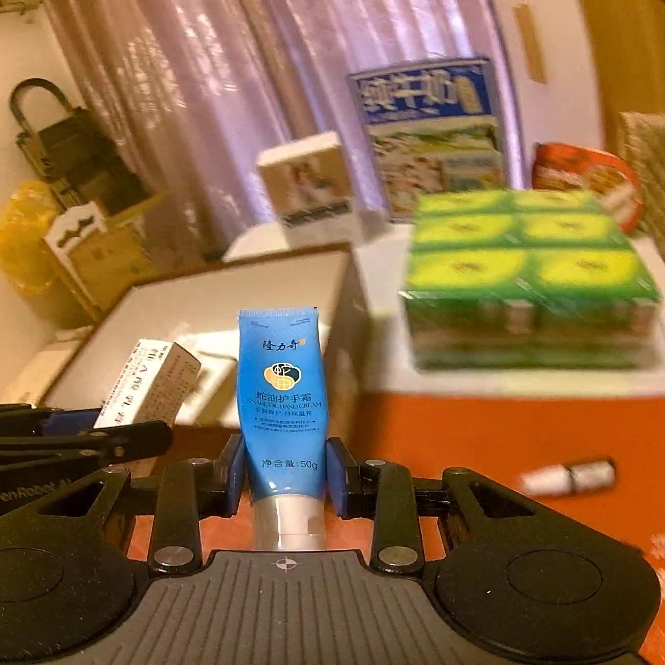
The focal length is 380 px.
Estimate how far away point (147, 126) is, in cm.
155.4
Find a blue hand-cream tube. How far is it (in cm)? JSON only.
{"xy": [282, 391], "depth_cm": 16.1}
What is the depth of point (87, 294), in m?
1.383
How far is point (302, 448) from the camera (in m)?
0.141
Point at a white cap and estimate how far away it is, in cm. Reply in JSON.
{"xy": [287, 523], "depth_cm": 12.2}
